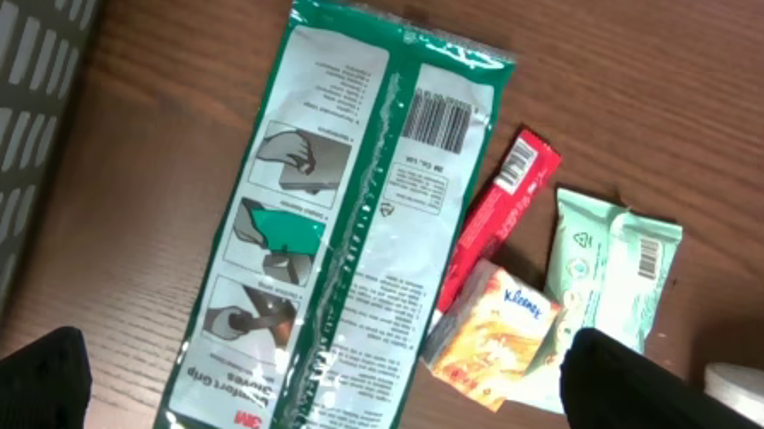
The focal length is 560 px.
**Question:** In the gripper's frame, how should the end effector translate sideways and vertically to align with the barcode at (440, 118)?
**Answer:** Move the gripper 0.069m to the right and 0.050m down.

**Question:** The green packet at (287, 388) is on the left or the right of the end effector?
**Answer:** Pretty sure it's left.

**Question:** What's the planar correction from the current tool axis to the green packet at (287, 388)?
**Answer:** Move 0.020m to the left and 0.186m down.

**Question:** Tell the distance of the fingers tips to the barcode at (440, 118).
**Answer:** About 0.250m from the barcode at (440, 118).

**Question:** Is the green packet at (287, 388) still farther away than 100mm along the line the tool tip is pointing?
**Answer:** yep

